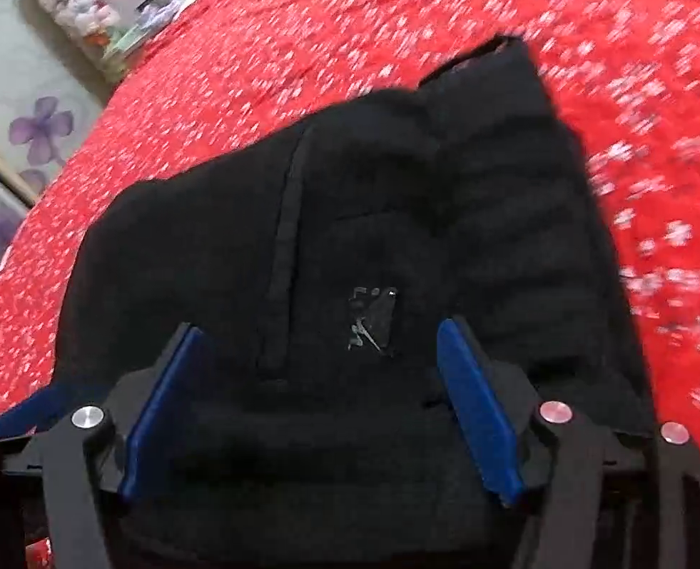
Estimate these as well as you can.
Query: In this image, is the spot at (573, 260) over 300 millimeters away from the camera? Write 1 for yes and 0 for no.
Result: 0
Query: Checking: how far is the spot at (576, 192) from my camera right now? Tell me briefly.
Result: Maybe 135 millimeters.
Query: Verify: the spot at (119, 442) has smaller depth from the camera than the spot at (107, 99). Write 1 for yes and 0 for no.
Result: 1
